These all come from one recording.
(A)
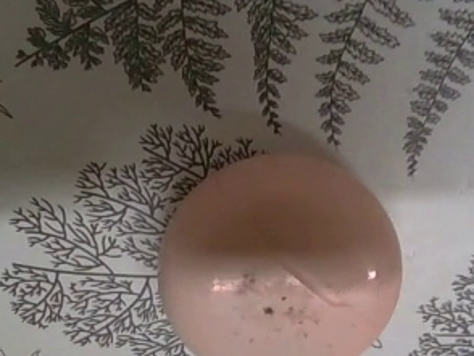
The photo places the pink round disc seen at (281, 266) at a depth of 11.9 cm.
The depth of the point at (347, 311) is 12.3 cm.
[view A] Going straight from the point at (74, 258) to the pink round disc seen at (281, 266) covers 4.9 cm.
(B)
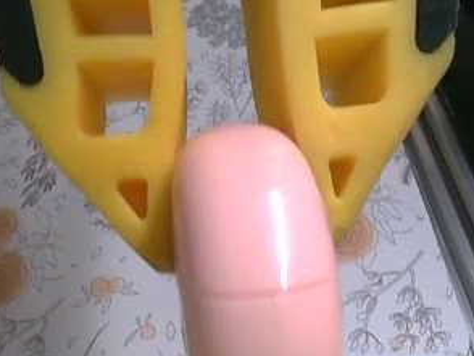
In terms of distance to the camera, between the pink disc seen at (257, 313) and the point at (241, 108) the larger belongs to the point at (241, 108).
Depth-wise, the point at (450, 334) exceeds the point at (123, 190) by 21.8 cm.
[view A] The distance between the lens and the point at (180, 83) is 12.8 cm.
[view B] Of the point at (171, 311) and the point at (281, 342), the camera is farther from the point at (171, 311).
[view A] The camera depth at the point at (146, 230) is 13.7 cm.
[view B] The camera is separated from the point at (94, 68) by 8.8 cm.
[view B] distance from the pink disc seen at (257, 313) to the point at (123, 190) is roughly 3.1 cm
